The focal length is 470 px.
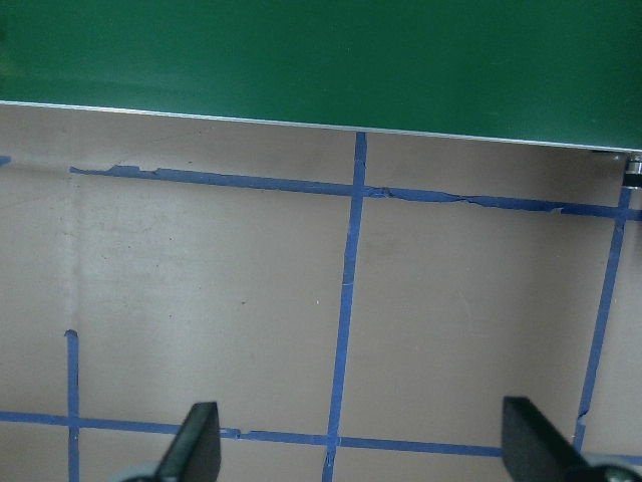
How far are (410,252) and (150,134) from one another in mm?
249

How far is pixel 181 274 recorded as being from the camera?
1.383ft

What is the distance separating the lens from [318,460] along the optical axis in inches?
18.00

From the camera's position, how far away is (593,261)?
422 millimetres

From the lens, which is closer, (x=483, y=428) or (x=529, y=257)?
(x=529, y=257)

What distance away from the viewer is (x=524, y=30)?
322 mm

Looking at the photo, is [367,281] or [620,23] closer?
[620,23]

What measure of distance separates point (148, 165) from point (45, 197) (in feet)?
0.317

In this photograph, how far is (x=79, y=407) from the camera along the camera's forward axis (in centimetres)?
44.5

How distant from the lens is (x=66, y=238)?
0.415 m

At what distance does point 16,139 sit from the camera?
398 millimetres

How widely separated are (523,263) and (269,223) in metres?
0.232

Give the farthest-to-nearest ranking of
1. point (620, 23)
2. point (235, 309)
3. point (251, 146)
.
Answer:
1. point (235, 309)
2. point (251, 146)
3. point (620, 23)

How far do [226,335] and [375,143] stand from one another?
22.1cm

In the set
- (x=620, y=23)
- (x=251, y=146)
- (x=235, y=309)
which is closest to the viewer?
(x=620, y=23)

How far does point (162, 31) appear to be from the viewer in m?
0.321

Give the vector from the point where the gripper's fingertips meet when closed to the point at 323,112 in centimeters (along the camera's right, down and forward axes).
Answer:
(-1.1, -14.9, 16.7)

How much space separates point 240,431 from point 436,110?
1.120ft

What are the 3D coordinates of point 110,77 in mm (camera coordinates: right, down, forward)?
(-147, -115, 324)

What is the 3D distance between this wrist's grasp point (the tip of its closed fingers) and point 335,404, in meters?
0.302

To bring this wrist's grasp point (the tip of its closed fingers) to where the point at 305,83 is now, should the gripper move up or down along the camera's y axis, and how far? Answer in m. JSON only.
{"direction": "up", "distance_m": 0.169}

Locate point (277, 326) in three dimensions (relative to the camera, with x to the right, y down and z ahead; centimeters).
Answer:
(-4.1, 7.8, 43.2)

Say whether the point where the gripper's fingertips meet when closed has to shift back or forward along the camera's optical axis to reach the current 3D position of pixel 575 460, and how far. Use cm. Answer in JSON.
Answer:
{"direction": "back", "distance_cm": 5.0}

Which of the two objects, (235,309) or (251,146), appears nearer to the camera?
(251,146)

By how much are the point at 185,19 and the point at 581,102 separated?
28.3cm

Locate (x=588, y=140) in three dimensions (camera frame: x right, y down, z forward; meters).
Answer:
(0.190, -0.073, 0.331)

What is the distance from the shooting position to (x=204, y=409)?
0.140m
